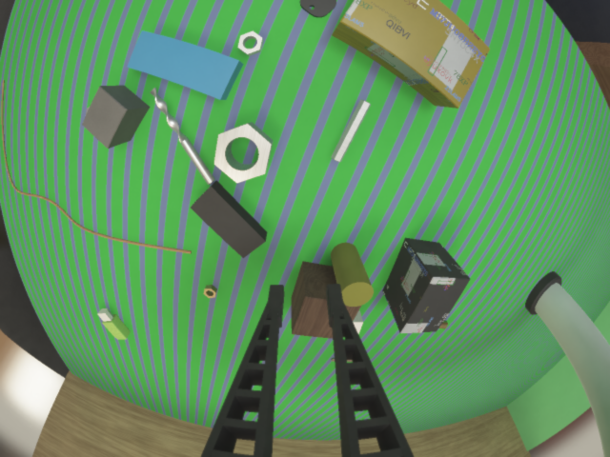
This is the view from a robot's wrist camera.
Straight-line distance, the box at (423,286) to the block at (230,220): 16.8 centimetres.
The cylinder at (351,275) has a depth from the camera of 19.1 centimetres.
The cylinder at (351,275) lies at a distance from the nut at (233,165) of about 12.3 centimetres.
